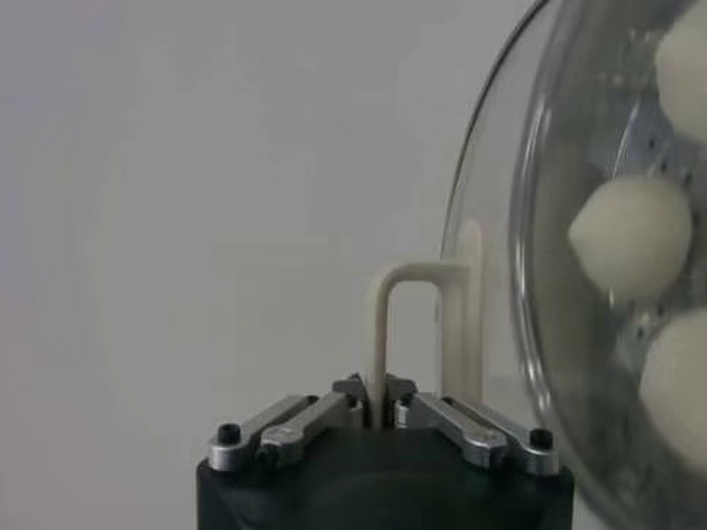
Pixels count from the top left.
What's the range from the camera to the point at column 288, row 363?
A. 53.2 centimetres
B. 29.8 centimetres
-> A. 53.2 centimetres
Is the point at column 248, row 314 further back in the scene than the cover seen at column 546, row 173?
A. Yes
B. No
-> A. Yes
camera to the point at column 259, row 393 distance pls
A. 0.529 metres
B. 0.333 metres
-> A. 0.529 metres
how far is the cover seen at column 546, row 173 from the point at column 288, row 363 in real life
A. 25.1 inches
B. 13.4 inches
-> B. 13.4 inches
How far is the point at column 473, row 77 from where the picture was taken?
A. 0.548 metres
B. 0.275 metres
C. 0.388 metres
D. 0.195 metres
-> A. 0.548 metres
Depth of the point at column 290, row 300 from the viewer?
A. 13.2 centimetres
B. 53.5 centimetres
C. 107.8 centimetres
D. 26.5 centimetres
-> B. 53.5 centimetres
